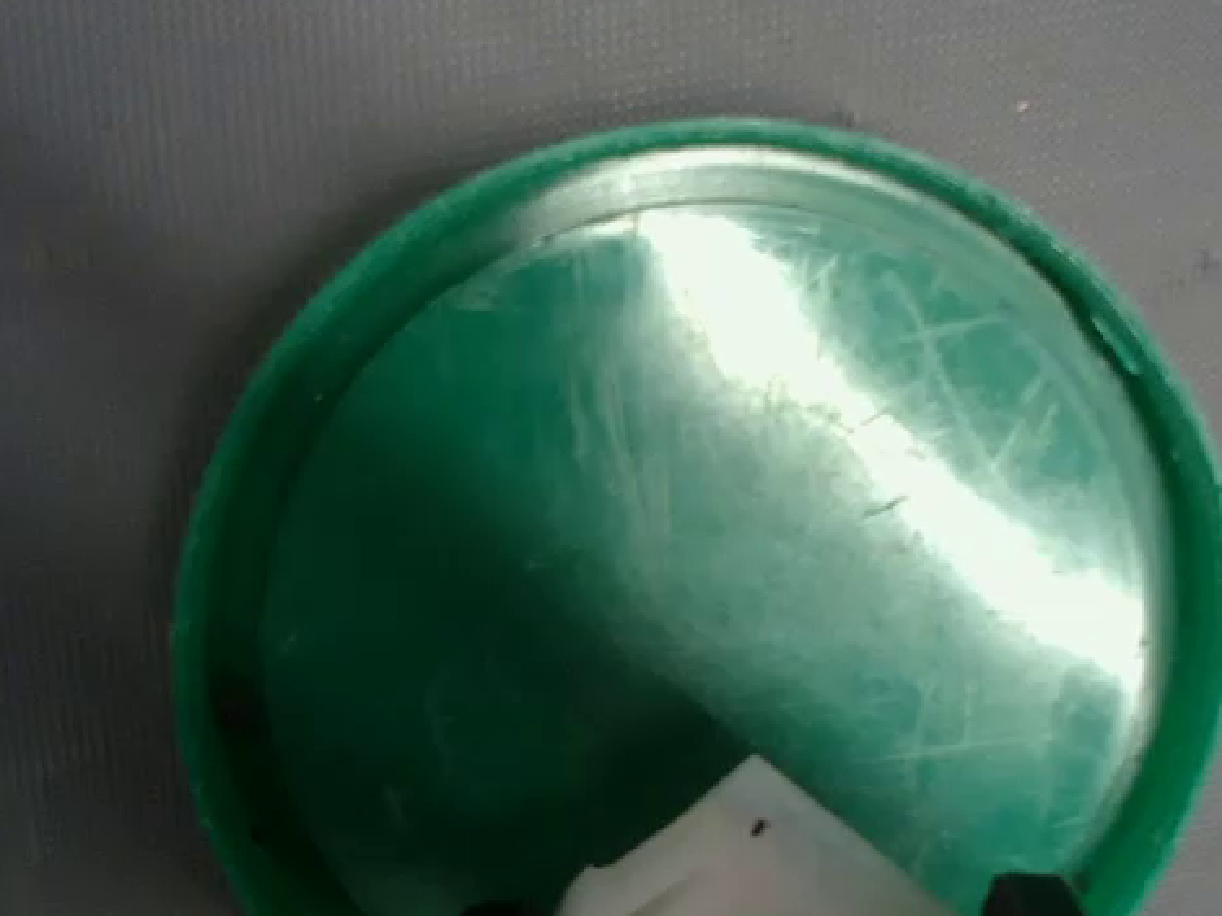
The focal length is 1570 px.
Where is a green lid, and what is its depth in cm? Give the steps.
Location: (714, 478)
Endpoints: (175, 633), (1220, 481)
Size in the image = √((1220 - 175)² + (633 - 481)²) = 1056 px
Real size ≈ 8.7 cm
Depth = focal length × real size / size in the image = 1570 × 8.7 / 1056 = 12.9 cm
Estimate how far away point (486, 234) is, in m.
0.122
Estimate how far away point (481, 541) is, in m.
0.129
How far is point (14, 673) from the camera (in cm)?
12.9
